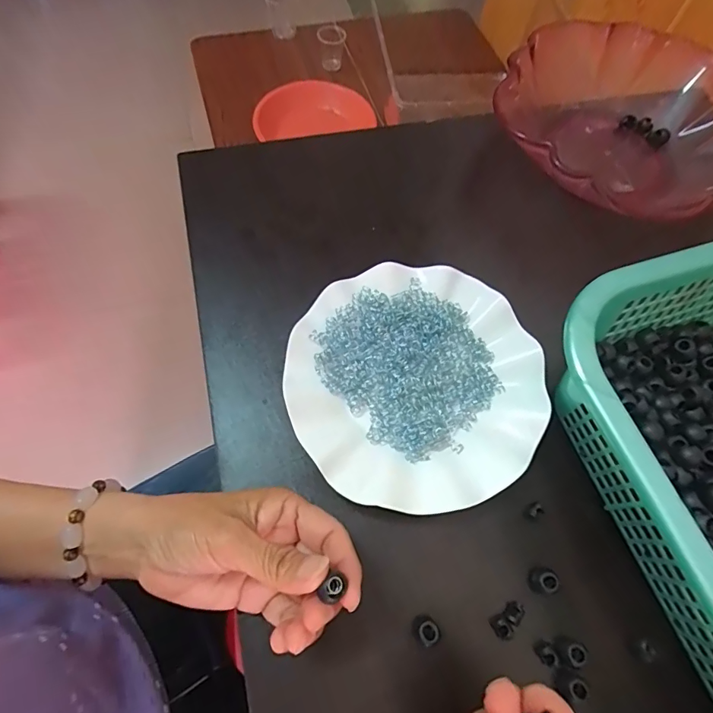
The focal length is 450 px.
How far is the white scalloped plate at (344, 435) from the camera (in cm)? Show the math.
Edge pixels: (281, 388), (546, 388)
True size ≈ 19.6 cm
Apparent size = 546 - 281 = 265 px
Distance from the camera = focal length × true size / apparent size = 450 × 19.6 / 265 = 33.3 cm
